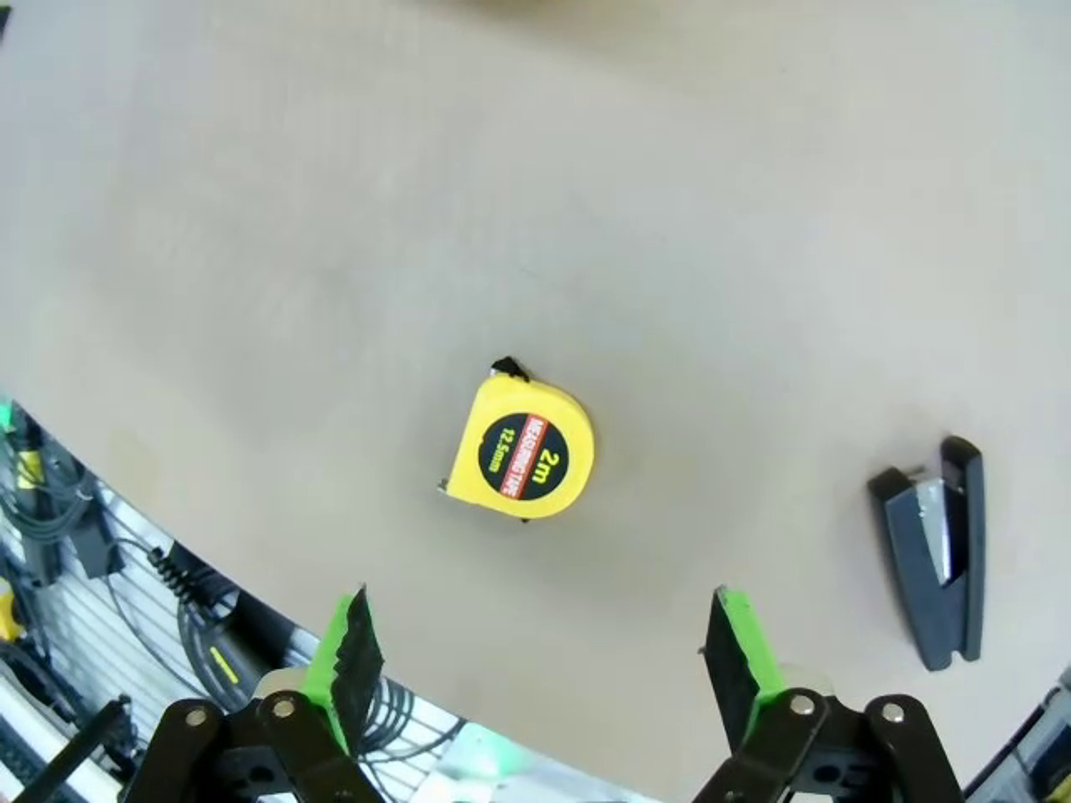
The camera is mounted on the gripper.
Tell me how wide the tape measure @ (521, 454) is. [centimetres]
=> Best guess: 6 centimetres.
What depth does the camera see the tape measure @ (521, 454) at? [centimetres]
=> It's 26 centimetres away.
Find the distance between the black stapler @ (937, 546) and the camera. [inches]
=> It's 9 inches away.
